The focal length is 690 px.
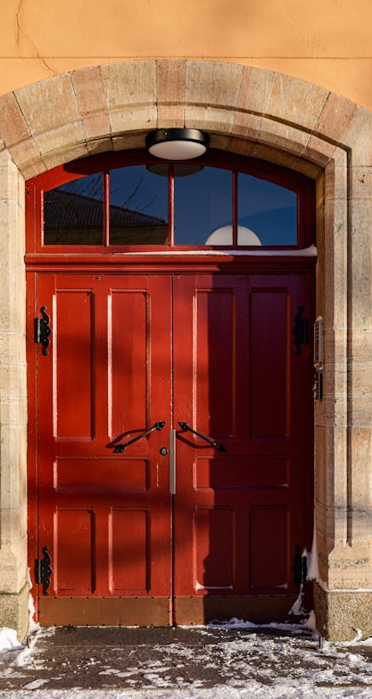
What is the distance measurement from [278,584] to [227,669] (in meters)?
0.90

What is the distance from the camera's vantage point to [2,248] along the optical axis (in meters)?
4.13

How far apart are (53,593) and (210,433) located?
1432 millimetres

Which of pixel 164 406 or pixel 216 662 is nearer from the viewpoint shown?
pixel 216 662

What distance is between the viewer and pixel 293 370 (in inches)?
177

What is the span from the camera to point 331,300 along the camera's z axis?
13.8 feet

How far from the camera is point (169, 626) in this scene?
4351 mm

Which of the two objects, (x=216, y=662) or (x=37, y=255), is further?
(x=37, y=255)

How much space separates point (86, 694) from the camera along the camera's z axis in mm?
3322

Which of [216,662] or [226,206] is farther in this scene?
[226,206]

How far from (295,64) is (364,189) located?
86 cm

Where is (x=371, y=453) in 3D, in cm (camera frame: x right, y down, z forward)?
(112, 63, 417)

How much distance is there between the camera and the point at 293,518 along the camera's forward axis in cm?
445

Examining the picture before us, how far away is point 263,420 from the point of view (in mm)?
4466

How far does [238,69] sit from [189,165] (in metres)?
0.67

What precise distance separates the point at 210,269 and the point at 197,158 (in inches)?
29.2

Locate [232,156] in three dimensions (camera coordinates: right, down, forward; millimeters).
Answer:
(302, -1255, 4575)

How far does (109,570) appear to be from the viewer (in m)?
4.38

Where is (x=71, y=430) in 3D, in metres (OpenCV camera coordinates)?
(-0.74, 0.52, 4.42)

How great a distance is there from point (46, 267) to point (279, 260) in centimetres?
149

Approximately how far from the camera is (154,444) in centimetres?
443
